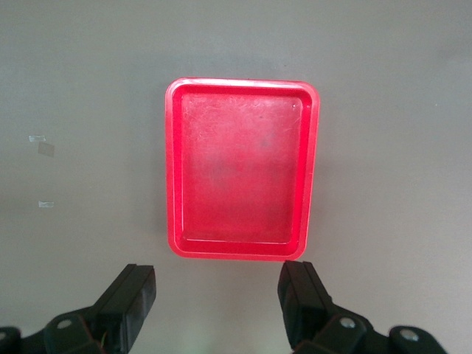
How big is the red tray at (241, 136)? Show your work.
Physical size ≈ 33.2 cm
Edge pixels: (236, 258), (243, 79)
Size in the image = √((243 - 236)² + (258 - 79)²) = 179 px
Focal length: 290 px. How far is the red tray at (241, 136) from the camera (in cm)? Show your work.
Depth = focal length × physical size / size in the image = 290 × 33.2 / 179 = 53.8 cm
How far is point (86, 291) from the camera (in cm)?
61.3
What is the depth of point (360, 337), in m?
0.121
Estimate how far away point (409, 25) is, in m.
0.484
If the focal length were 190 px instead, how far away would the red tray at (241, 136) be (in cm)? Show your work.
Depth = focal length × physical size / size in the image = 190 × 33.2 / 179 = 35.2 cm
